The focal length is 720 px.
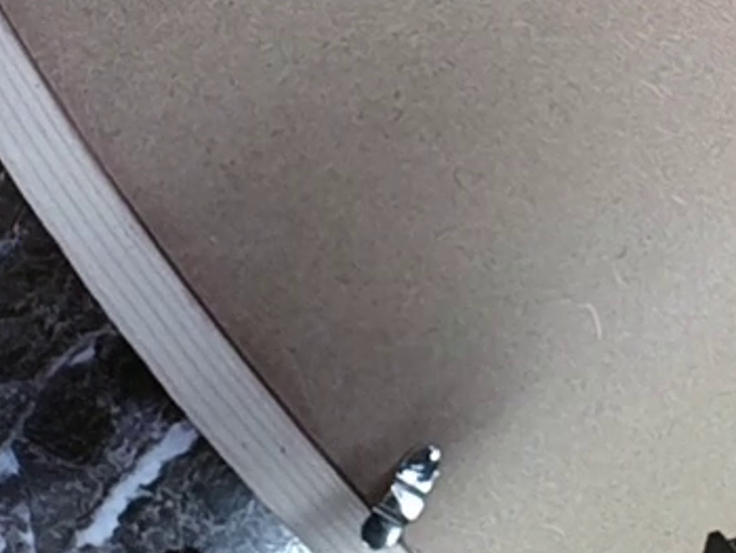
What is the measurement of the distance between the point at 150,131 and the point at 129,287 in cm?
2.8

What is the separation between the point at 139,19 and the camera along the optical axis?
0.124 m

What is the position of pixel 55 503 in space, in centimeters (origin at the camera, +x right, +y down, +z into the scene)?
(-6.8, 5.0, 14.3)

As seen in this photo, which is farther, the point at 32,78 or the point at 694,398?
the point at 694,398

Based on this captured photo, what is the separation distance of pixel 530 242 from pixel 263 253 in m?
0.052

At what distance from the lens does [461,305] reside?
0.140m

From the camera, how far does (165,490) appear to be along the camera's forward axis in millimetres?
147

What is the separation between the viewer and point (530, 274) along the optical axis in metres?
0.142

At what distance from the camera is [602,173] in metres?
0.142

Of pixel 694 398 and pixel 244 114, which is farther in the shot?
pixel 694 398

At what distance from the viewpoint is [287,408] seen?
13.6 centimetres

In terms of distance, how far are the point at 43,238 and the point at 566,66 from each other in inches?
4.46

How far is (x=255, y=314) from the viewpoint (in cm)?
13.3

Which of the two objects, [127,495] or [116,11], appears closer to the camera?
[116,11]

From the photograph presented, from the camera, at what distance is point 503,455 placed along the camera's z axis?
0.144 metres

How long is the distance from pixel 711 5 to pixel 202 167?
4.64 inches

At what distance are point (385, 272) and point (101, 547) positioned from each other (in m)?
0.088

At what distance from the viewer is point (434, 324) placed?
0.457 feet

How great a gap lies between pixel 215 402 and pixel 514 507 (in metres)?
0.066

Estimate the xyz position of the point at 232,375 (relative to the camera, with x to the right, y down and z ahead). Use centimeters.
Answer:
(-2.5, 1.8, 13.0)

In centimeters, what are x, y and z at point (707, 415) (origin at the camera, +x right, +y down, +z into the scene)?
(7.8, 3.4, 15.3)
